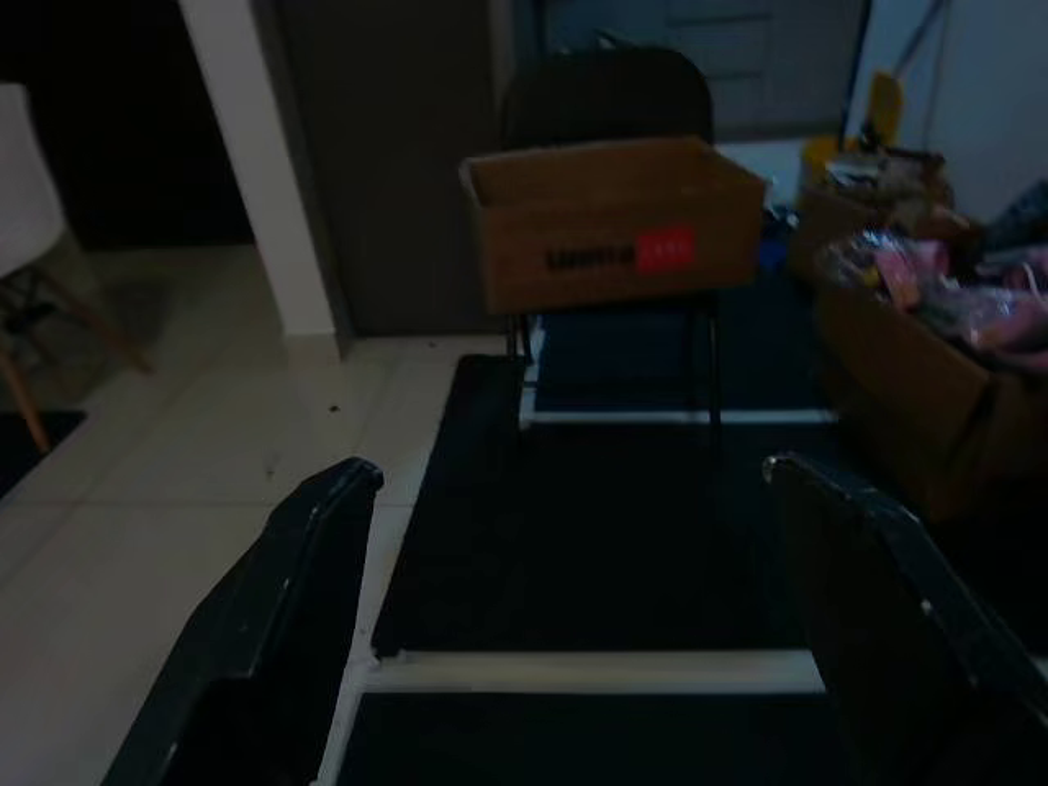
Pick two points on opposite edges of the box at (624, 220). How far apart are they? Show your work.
Actual span ≈ 41.8 cm
Opposite edges: (479, 237), (762, 204)
Apparent span = √((762 − 479)² + (237 − 204)²) = 285 px
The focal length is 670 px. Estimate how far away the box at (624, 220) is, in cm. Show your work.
Distance = focal length × actual span / apparent span = 670 × 41.8 / 285 = 98.3 cm
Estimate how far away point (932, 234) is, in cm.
141.2
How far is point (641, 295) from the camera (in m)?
1.036
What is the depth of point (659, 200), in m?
0.947
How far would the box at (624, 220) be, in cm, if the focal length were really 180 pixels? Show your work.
Distance = focal length × actual span / apparent span = 180 × 41.8 / 285 = 26.4 cm
